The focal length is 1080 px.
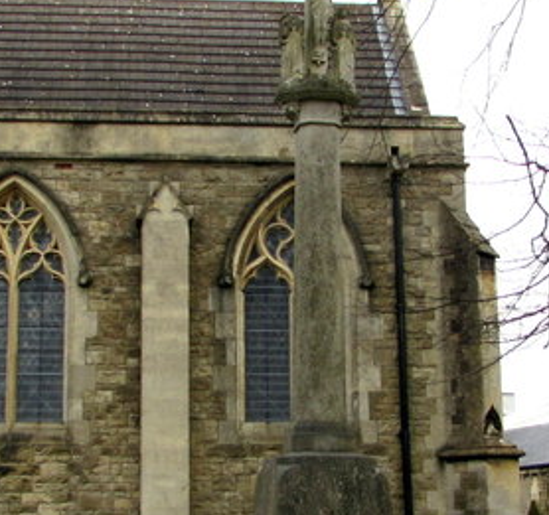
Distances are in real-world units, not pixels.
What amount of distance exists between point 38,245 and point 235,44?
20.4ft

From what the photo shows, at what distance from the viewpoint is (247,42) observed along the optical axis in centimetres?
1990

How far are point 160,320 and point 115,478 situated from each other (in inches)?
89.9

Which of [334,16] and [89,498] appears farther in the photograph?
[89,498]

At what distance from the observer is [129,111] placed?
17.0m

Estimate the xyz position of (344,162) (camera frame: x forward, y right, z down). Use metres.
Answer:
(16.26, 1.02, -1.40)

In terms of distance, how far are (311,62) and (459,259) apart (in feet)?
26.0

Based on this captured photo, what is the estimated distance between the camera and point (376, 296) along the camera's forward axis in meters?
15.9

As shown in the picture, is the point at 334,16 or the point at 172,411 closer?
the point at 334,16

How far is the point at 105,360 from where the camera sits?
1511 centimetres

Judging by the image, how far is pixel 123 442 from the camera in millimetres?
14838

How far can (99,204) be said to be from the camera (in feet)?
51.3

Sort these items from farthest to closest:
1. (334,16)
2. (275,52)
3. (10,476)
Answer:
(275,52) > (10,476) > (334,16)

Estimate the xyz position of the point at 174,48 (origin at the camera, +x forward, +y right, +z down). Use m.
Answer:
(19.44, -1.80, -3.74)

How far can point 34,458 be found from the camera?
14.6m

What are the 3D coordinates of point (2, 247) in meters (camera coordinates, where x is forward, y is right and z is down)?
(15.53, -3.96, -0.15)

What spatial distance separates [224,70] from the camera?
19013 millimetres

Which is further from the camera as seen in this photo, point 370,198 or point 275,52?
point 275,52

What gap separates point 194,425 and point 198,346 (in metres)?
1.13

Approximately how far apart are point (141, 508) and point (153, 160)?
16.5 feet

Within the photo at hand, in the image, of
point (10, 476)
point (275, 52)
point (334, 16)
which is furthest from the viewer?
point (275, 52)

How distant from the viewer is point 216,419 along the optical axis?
49.8 ft

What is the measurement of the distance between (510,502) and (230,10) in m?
10.9
